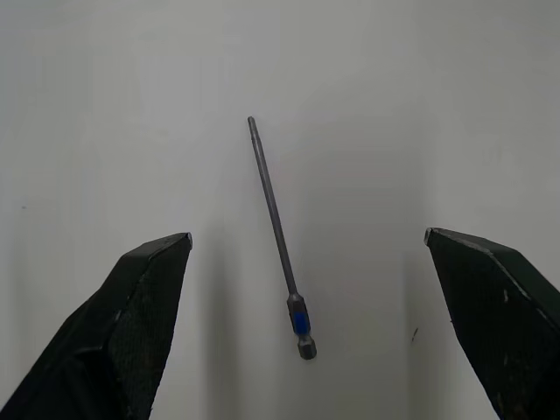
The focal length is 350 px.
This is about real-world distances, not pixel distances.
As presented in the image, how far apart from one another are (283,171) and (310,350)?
0.07 m

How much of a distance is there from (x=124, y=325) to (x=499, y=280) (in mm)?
73

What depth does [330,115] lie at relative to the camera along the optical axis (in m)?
0.14

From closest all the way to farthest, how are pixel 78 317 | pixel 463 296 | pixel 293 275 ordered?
pixel 78 317 < pixel 463 296 < pixel 293 275

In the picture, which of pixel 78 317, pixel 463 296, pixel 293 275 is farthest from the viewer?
pixel 293 275

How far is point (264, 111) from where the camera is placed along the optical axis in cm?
13.8

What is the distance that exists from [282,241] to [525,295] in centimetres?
8.4

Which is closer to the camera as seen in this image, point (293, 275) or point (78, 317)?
point (78, 317)

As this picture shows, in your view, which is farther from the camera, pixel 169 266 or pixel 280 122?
pixel 280 122

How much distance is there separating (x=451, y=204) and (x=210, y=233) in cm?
9.7

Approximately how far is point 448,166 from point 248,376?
117 mm

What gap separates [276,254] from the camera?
0.456ft

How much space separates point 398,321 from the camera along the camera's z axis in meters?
0.13

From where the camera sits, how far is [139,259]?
0.07 m

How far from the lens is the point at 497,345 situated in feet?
0.23

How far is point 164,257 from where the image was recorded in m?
0.08

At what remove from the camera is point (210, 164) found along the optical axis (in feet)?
0.45

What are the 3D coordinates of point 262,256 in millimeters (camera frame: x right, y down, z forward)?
(-6, 20, 139)

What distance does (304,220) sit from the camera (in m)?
0.14

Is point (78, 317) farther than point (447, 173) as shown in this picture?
No

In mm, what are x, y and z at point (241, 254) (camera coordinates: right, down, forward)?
(-14, 19, 140)

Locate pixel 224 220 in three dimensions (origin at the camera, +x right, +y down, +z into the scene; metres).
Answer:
(-0.021, 0.005, 0.139)

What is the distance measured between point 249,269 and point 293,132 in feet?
0.19
